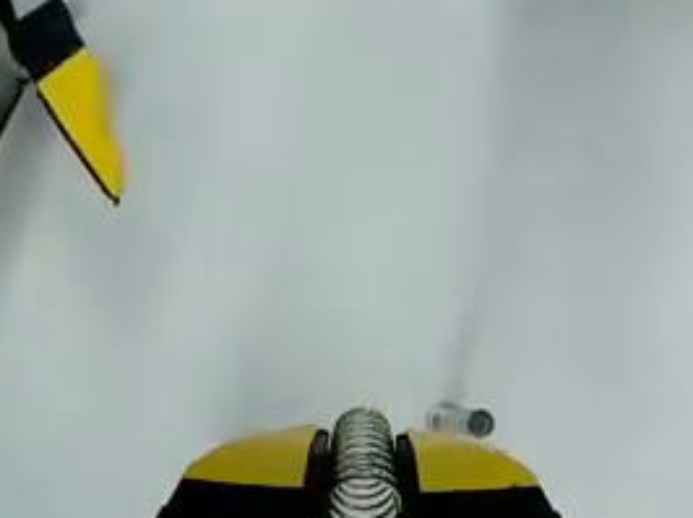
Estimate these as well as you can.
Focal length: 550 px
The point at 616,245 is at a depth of 28.2 cm.
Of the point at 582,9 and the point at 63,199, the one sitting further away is the point at 582,9.
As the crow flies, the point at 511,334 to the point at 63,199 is 24.4 cm.
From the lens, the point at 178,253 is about 26.6 cm away.
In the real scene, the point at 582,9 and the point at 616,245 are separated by 16.9 cm, point to point.
